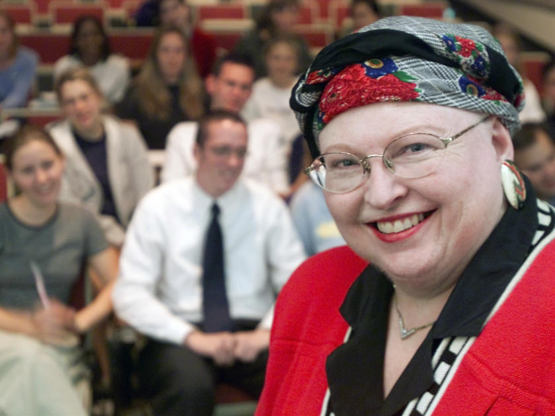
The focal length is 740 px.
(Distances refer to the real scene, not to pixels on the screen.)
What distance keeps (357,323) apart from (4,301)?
1.56m

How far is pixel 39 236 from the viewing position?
7.59ft

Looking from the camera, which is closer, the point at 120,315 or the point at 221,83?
the point at 120,315

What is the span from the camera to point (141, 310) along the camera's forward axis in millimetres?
2273

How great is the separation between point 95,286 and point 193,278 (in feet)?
1.30

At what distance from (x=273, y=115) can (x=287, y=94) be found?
14cm

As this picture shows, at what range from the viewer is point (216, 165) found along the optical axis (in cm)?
246

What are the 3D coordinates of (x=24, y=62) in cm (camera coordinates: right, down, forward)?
(-159, -92, 464)

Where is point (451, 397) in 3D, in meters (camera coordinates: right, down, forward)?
(0.19, 0.21, 0.82)

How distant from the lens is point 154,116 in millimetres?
3658

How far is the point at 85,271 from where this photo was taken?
2.41 metres

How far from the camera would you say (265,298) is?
7.95 ft

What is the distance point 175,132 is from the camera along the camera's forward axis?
325cm

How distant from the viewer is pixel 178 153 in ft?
10.4

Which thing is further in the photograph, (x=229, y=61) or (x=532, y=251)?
(x=229, y=61)

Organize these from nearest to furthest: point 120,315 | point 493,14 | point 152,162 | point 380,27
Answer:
point 380,27 < point 120,315 < point 152,162 < point 493,14

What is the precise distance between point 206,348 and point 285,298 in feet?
3.77

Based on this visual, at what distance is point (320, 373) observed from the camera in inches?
38.9

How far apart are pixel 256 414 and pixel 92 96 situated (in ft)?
7.70

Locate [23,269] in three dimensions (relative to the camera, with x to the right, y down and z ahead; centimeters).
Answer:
(-78, 19, 227)

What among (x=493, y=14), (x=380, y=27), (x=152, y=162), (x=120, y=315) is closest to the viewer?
(x=380, y=27)

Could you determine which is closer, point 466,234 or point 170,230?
point 466,234

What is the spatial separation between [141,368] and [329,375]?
1.46 metres
